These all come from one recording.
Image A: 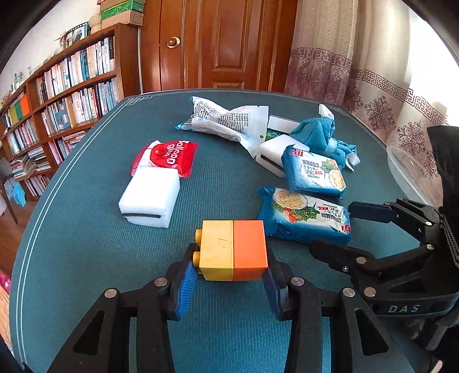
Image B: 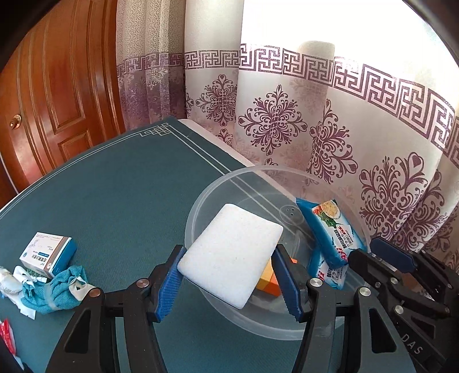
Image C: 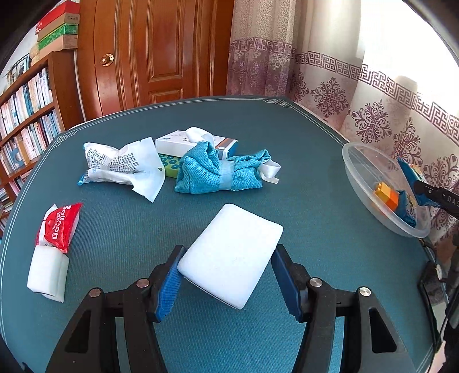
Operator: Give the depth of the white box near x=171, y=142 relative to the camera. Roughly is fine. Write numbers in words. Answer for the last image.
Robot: twenty-one centimetres
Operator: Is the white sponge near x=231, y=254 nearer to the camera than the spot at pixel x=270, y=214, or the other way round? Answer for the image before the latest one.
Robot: the white sponge near x=231, y=254
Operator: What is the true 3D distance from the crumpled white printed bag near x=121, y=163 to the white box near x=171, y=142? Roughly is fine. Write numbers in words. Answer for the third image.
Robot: seven centimetres
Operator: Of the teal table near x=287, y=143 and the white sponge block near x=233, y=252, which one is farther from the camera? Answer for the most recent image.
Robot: the teal table
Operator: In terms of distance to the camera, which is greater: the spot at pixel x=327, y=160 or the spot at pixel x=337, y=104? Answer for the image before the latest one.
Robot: the spot at pixel x=327, y=160
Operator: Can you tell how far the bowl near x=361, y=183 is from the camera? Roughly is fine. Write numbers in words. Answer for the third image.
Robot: nineteen centimetres
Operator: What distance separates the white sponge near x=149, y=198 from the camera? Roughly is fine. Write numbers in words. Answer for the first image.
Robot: fourteen centimetres
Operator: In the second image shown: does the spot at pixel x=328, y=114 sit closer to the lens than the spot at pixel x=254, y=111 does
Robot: yes
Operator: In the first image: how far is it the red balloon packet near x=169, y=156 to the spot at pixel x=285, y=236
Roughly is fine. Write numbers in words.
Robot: fourteen centimetres
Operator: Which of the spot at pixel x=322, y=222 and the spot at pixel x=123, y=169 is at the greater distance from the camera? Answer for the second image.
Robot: the spot at pixel x=123, y=169
